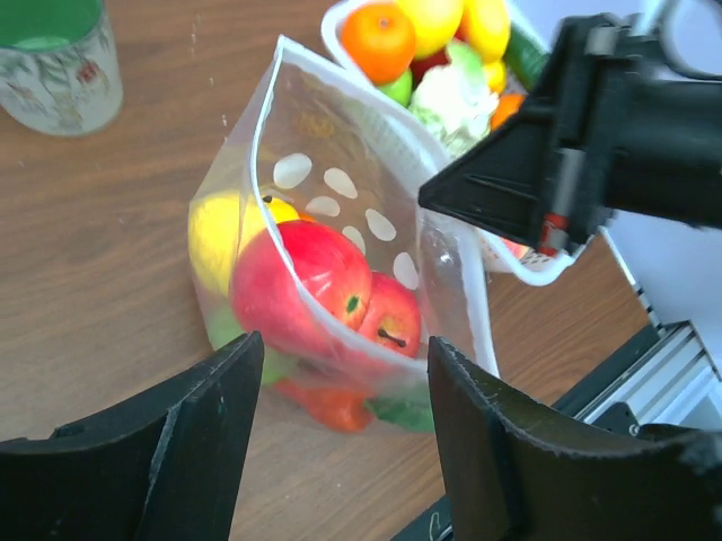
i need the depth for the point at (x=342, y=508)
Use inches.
about 16.0 inches

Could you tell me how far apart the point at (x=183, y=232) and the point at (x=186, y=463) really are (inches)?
about 14.5 inches

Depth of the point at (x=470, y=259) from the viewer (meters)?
about 0.252 meters

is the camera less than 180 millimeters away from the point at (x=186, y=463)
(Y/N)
Y

